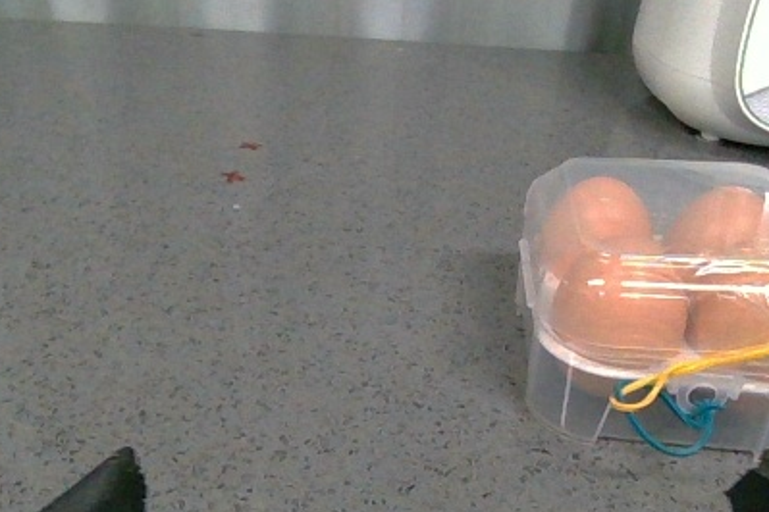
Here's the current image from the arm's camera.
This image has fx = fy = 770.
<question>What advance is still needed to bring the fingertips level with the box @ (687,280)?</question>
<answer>5.2 inches</answer>
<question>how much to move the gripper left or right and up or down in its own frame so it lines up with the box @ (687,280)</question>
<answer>3.5 inches to the right, 1.5 inches down</answer>
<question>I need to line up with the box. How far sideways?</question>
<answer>3.5 inches to the right</answer>
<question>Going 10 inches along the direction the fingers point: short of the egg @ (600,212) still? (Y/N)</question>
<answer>N</answer>
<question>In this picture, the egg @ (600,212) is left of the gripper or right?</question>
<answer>right</answer>
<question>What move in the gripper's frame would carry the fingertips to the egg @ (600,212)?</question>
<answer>2.9 inches to the right, 1.4 inches down, 7.0 inches forward</answer>
